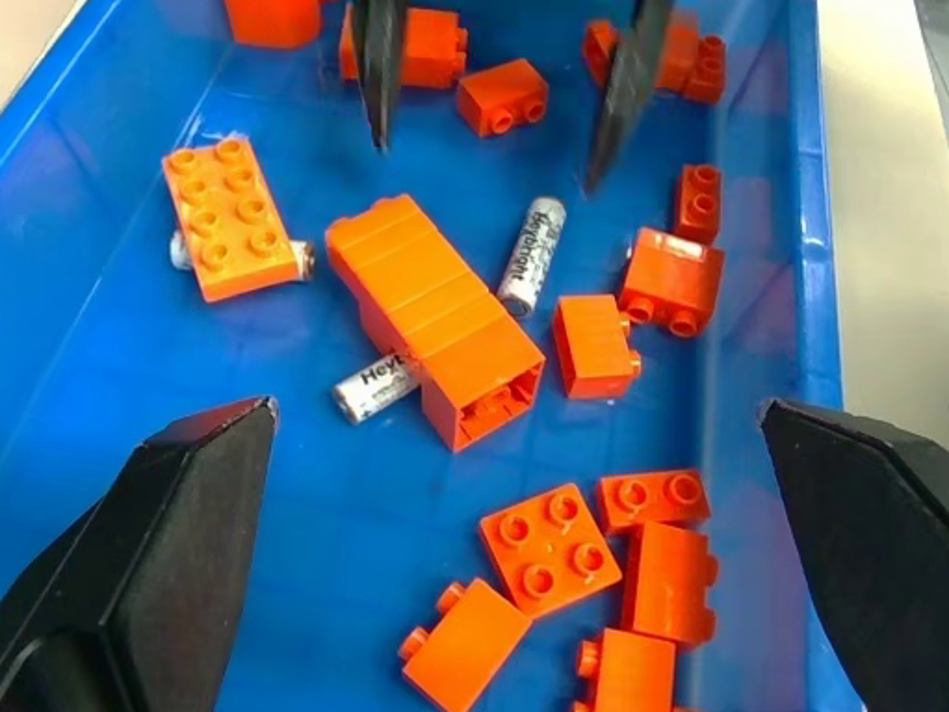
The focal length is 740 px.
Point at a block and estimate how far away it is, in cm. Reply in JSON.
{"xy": [545, 543], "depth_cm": 19.3}
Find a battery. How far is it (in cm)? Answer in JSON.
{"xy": [372, 389], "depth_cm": 20.9}
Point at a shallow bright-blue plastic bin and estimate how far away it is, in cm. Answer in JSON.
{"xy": [38, 337], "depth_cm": 21.2}
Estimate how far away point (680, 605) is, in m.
0.18
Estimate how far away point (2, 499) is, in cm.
19.9
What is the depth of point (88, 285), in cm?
23.0
